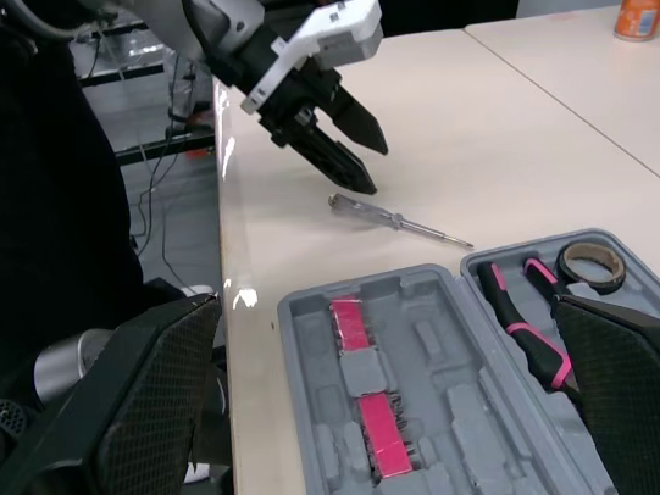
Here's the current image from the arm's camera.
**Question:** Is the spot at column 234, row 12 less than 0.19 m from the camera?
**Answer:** No

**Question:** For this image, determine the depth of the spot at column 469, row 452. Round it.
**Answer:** 23 cm

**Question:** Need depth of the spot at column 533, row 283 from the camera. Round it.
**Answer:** 32 cm

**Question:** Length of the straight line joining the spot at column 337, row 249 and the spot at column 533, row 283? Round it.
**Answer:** 15 cm

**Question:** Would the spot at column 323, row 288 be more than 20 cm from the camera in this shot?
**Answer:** Yes

